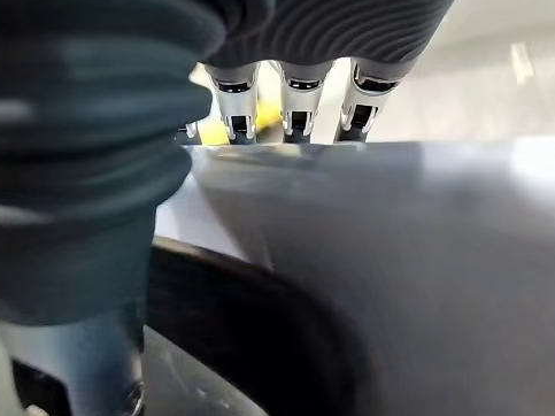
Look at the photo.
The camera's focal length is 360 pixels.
- real distance the surface at 245,171 to the surface at 423,5: 7.1 centimetres
- estimated 3D distance, the surface at 454,352 to the surface at 93,347: 11.9 centimetres
- estimated depth of the surface at 245,171: 12.8 centimetres
- farther one between the surface at 93,347 and the surface at 328,246: the surface at 328,246
- camera-nearest of the surface at 423,5 and the surface at 95,61: the surface at 95,61
- depth order the surface at 87,270 vs the surface at 454,352 - farther: the surface at 454,352
- the surface at 87,270 ↔ the surface at 328,246 distance: 6.8 centimetres
